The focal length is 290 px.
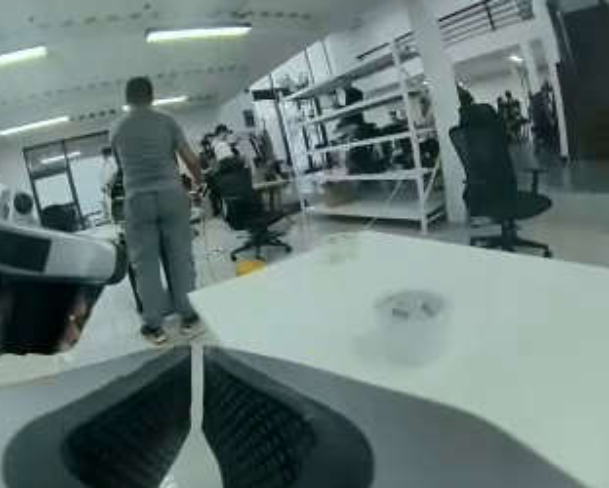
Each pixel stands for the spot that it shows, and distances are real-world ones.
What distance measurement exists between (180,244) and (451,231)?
5.695 ft

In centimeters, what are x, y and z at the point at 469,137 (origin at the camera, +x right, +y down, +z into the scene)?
(88.2, -51.0, 147.9)

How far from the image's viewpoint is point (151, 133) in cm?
112.2

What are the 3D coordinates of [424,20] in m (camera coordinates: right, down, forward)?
(0.925, -1.443, 1.718)

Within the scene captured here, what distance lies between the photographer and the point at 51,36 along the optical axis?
106.4 centimetres

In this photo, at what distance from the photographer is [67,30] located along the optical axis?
1.120 meters

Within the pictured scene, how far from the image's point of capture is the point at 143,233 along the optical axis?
120.8 centimetres

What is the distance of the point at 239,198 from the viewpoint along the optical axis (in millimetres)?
2210

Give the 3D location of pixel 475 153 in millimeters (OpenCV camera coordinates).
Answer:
(898, -427, 1475)

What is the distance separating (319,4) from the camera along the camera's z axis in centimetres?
201.8

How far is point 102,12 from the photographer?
3.737 ft

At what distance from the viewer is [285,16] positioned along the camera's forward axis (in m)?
2.110

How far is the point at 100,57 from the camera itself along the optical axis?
1.615 m
